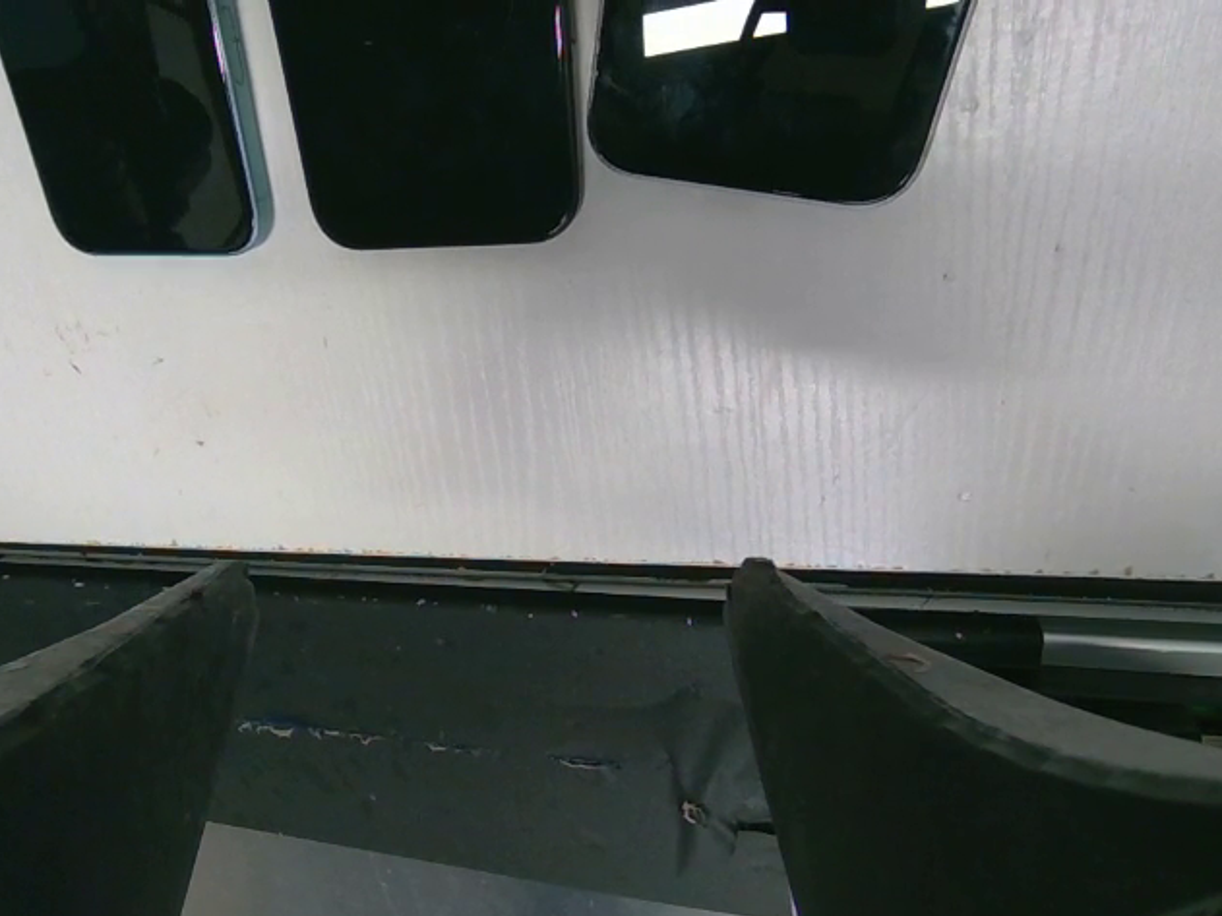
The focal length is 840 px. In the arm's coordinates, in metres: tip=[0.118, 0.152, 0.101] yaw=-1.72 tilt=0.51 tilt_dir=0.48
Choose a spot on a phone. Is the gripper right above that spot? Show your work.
Phone: pixel (428, 78)
Spot straight below the gripper: (601, 394)
Gap right in the image ≈ -0.042 m
Gap up in the image ≈ 0.077 m
Image right, in the arm's axes = (cos(yaw), sin(yaw)) = (cos(-1.72), sin(-1.72)) = (-0.149, -0.989)
Image up, in the arm's axes = (-sin(yaw), cos(yaw)) = (0.989, -0.149)
Move = gap right × image right + gap up × image up = -0.042 × (-0.149, -0.989) + 0.077 × (0.989, -0.149) = (0.082, 0.030) m
Goal = tip + move = (0.118, 0.152) + (0.082, 0.030) = (0.200, 0.182) m
Length of the move = √(0.082² + 0.030²) = 0.087 m
Lined up (within 0.02 m)? 0.087 ≥ 0.02, so no
